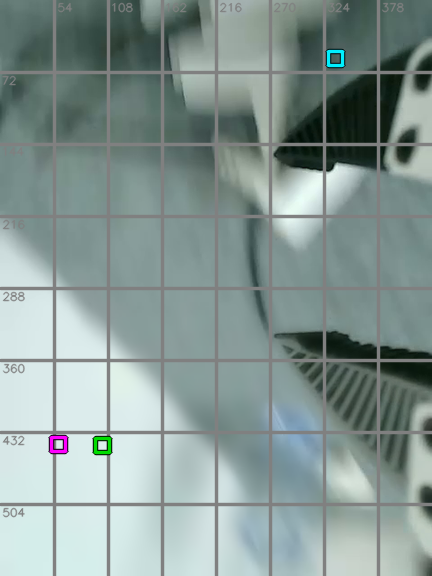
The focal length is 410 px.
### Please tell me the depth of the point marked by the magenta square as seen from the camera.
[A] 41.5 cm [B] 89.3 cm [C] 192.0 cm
A

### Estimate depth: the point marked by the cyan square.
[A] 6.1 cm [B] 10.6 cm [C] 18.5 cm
C

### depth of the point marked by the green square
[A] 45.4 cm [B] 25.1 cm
A

